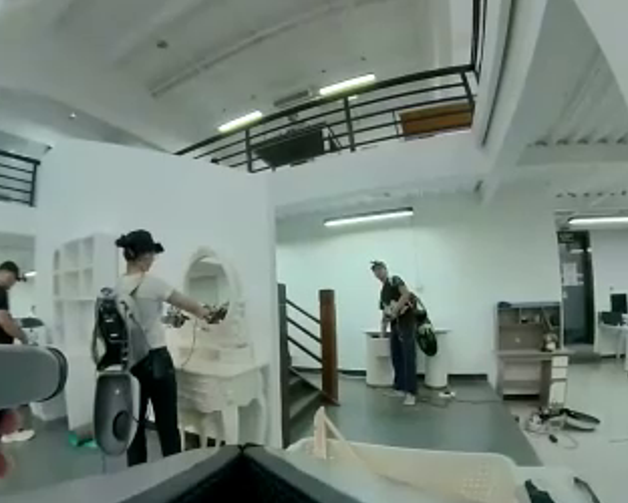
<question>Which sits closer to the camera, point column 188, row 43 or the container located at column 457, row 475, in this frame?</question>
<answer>the container located at column 457, row 475</answer>
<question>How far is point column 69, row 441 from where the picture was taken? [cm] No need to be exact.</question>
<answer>167 cm</answer>
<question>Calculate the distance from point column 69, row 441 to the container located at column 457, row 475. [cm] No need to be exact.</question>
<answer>281 cm</answer>
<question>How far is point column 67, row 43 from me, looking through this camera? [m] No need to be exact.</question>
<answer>3.87 m</answer>
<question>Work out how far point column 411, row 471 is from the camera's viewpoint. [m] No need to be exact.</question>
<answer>0.45 m</answer>
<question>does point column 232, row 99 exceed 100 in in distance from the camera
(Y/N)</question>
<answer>Y</answer>
